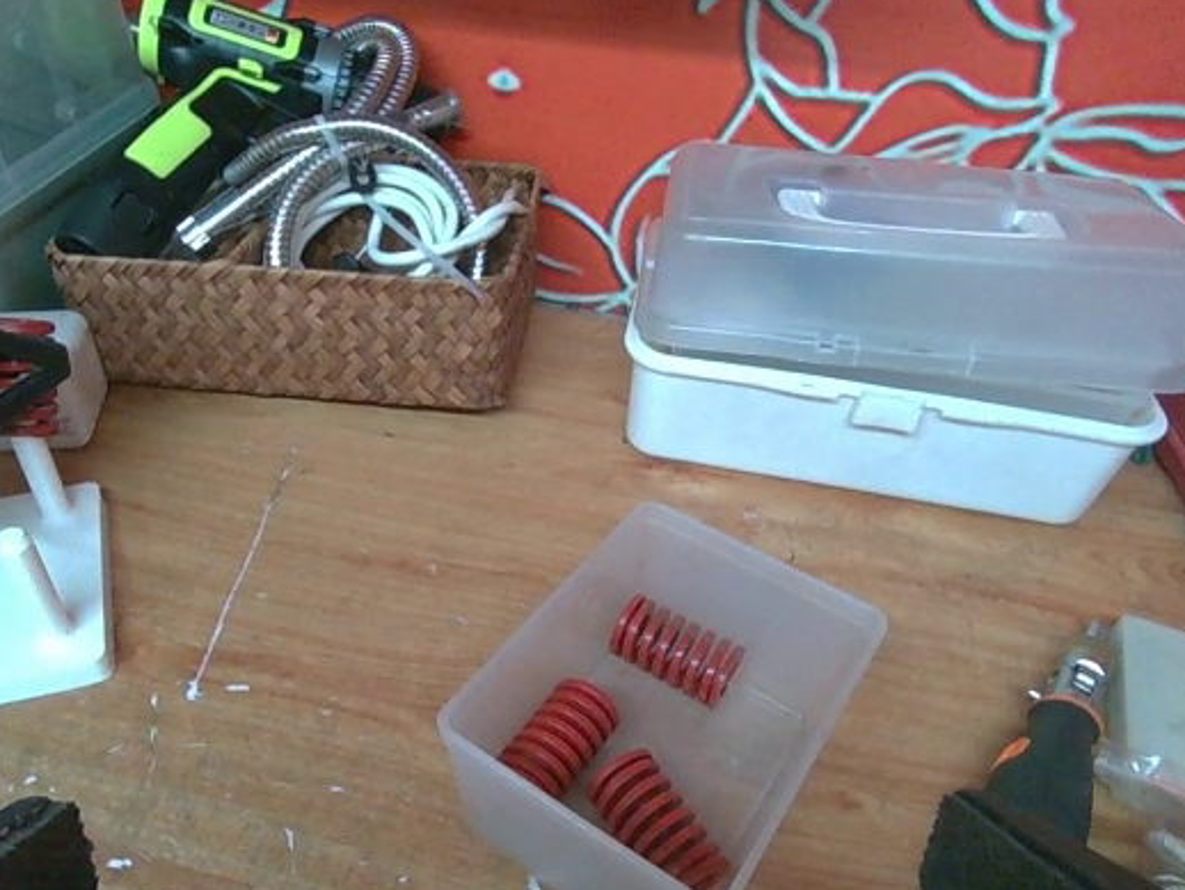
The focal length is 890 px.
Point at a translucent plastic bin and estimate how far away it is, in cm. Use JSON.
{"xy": [737, 758], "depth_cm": 36.9}
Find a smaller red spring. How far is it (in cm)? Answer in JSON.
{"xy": [671, 648], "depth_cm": 38.2}
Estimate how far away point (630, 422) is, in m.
0.503
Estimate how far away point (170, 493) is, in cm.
47.5
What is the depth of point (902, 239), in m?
0.414
